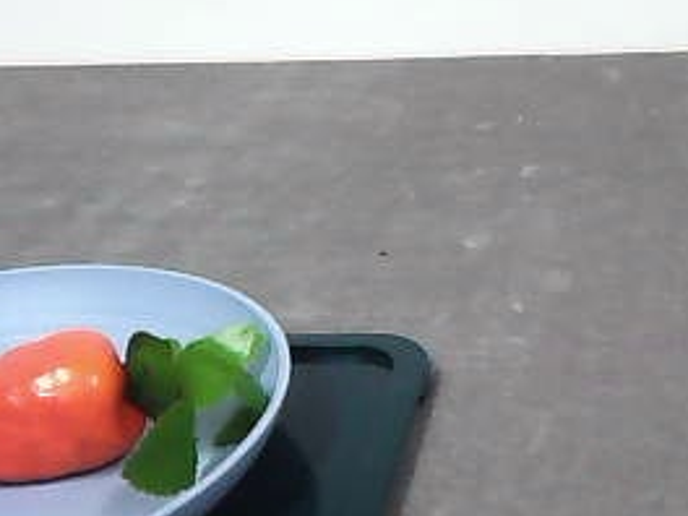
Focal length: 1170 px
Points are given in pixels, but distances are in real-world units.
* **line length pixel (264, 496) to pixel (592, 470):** 100 mm
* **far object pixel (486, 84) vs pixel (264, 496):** pixel (486, 84)
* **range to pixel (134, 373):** 357 mm
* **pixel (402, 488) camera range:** 358 mm
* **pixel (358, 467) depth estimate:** 359 mm
